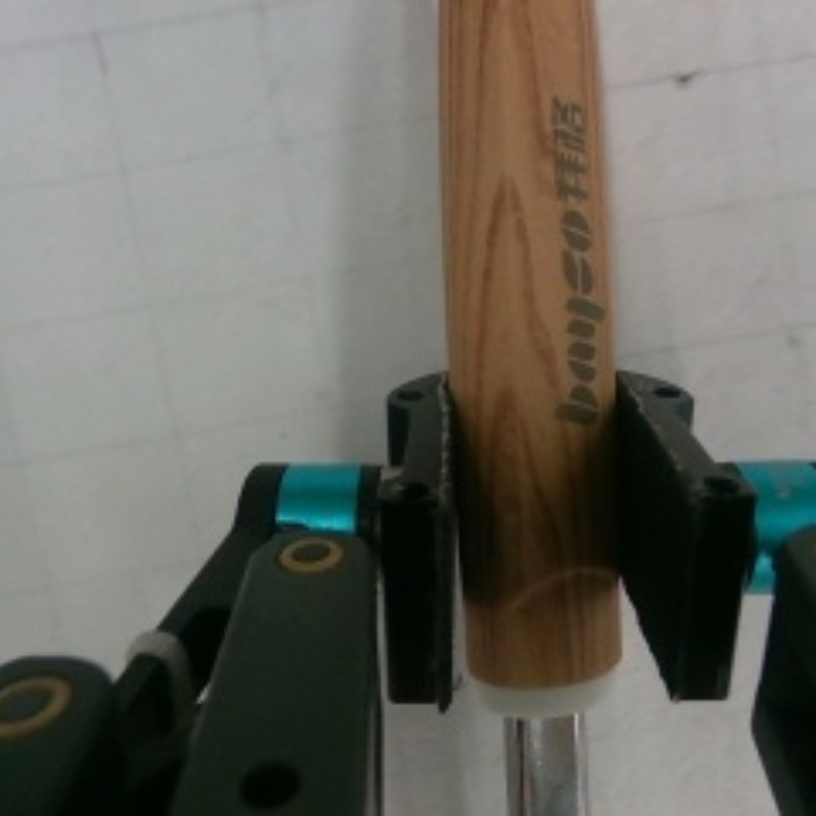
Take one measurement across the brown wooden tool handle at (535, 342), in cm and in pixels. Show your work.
Physical size ≈ 1.9 cm
Edge pixels: (451, 346), (610, 340)
Size in the image = √((610 − 451)² + (346 − 340)²) = 159 px
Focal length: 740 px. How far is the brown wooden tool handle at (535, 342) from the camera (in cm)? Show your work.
Depth = focal length × physical size / size in the image = 740 × 1.9 / 159 = 8.8 cm
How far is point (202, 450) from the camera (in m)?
0.113
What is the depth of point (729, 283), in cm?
11.1
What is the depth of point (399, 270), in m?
0.111
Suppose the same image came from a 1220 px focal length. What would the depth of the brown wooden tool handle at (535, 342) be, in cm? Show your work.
Depth = focal length × physical size / size in the image = 1220 × 1.9 / 159 = 14.6 cm
